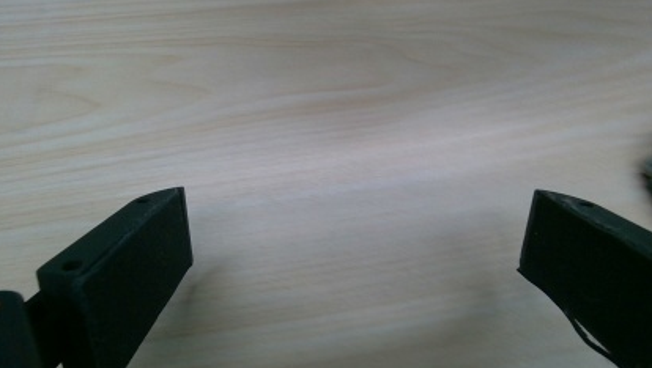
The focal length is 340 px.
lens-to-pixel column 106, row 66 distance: 147 mm
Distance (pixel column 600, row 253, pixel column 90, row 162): 155 mm
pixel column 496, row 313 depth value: 104 mm
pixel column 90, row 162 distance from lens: 126 mm
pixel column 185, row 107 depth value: 138 mm
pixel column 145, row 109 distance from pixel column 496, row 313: 147 mm
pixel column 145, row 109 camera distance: 138 mm
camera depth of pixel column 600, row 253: 68 mm
